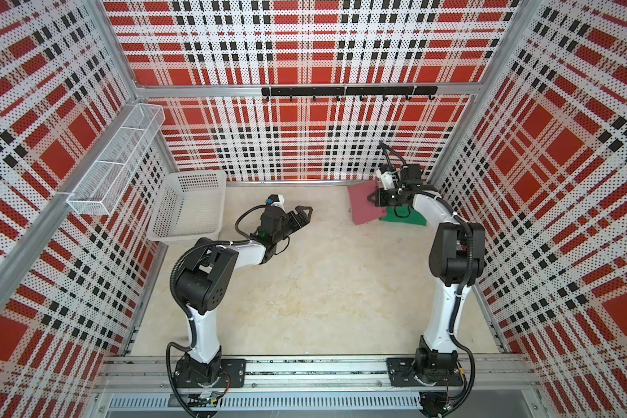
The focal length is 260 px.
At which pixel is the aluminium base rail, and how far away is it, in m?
(157, 373), 0.764 m
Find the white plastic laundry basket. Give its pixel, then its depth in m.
(189, 205), 1.159 m
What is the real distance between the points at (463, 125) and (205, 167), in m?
1.079
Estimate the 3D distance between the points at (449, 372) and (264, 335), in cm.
51.5
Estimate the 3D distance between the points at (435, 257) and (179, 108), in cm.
97.1
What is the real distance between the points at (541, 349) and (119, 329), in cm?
124.4
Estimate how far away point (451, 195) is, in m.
1.137
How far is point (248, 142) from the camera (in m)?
1.116
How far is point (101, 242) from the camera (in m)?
0.774
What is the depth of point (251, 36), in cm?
79.6
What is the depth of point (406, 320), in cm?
85.0
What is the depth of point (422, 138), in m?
1.092
